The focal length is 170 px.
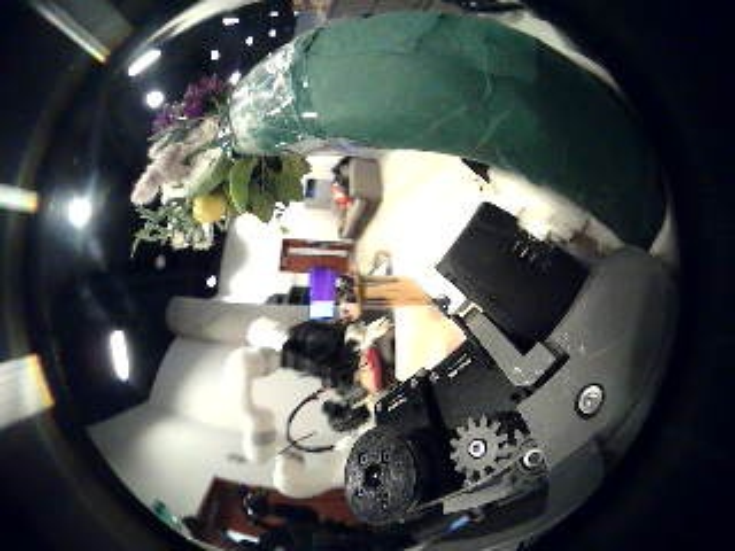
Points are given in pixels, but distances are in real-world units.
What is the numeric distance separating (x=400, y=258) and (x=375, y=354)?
1.18 meters

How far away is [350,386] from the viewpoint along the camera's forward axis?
26.8 cm

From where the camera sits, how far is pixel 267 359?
0.32 meters

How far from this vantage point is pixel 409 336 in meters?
0.74

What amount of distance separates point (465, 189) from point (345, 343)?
55.5cm

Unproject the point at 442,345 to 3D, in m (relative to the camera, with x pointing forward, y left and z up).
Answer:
(0.543, -0.276, -0.261)

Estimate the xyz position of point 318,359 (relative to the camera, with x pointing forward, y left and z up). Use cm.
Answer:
(27.4, 7.7, -15.3)

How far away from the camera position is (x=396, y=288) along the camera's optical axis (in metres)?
0.53

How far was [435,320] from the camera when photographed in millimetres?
597

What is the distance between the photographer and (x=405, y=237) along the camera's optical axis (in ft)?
2.76

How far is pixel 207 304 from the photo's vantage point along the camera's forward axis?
1891 millimetres

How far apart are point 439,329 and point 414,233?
43.1cm

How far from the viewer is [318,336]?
29.5 centimetres

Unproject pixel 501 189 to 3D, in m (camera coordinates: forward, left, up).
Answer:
(0.343, -0.358, 0.210)

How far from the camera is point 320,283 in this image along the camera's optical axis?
2066mm
